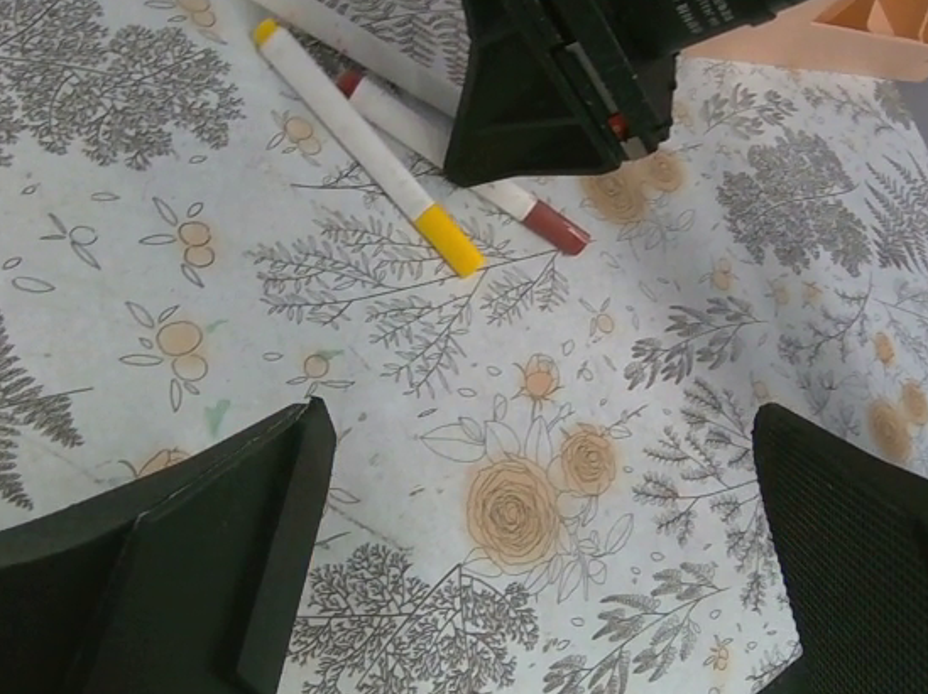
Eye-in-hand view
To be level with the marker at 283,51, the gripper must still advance 170mm.
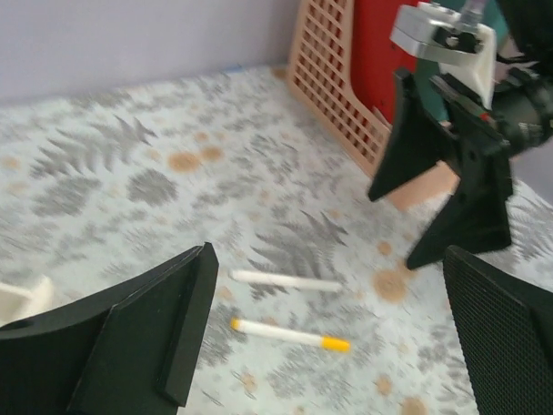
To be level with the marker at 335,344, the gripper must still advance 64mm.
